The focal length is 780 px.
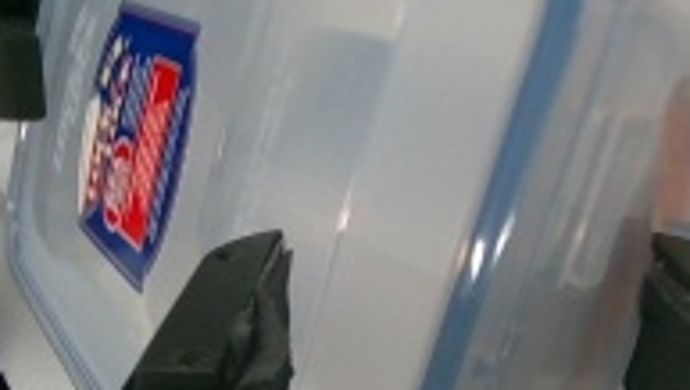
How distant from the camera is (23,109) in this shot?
0.21 m

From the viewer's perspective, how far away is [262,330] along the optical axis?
8.0 cm

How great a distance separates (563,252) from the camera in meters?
0.08

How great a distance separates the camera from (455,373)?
0.260ft

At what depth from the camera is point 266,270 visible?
0.09m

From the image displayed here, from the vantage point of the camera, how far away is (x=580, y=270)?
0.280ft

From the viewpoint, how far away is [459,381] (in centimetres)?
8.0
